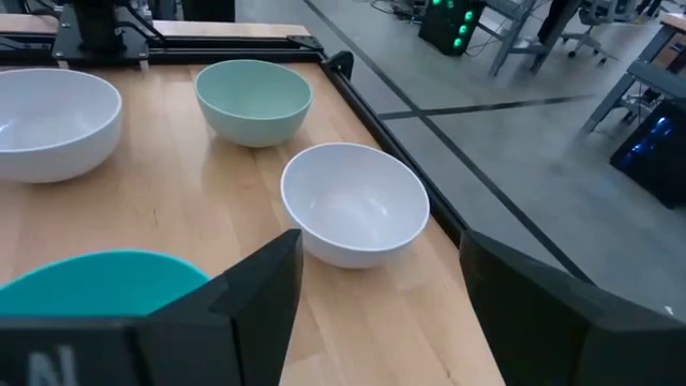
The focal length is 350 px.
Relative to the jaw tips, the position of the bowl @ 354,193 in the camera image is higher.
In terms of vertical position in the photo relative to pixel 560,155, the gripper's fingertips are further down.
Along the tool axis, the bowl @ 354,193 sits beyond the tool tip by 30 cm.
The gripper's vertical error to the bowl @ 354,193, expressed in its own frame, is 10 cm down.
